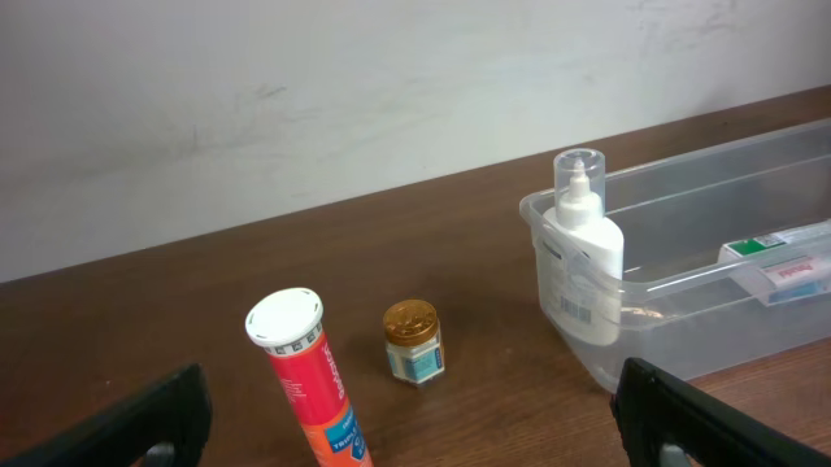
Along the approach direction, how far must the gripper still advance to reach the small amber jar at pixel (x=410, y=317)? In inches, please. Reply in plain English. The along-axis distance from the fingertips to the small amber jar at pixel (x=410, y=317) works out to 6.6 in.
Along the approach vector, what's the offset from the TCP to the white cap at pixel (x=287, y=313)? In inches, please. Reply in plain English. In the gripper's forward direction, the gap from the tips to the white cap at pixel (x=287, y=313) measures 2.9 in.
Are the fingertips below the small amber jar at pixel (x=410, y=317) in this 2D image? Yes.
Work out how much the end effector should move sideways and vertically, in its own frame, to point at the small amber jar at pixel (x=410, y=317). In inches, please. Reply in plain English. The alignment correction needed for the small amber jar at pixel (x=410, y=317) in the tool frame is 0.1 in left and 4.3 in down.
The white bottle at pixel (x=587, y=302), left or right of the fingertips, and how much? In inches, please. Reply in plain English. The lateral move that lines the hand up with the white bottle at pixel (x=587, y=302) is 4.2 in right.
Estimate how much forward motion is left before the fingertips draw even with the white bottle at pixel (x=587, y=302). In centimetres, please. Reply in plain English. The remaining forward travel before the fingers are even with the white bottle at pixel (x=587, y=302) is 14.7 cm.
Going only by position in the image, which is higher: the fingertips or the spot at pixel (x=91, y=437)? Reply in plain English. In the image, the fingertips appear higher than the spot at pixel (x=91, y=437).
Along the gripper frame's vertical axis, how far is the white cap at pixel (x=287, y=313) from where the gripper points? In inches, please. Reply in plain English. For the arm to point straight at the white cap at pixel (x=287, y=313), its up/down shift in the end effector's frame is 1.4 in down.
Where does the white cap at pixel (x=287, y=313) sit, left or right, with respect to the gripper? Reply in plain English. From the hand's current position, the white cap at pixel (x=287, y=313) is to the left.
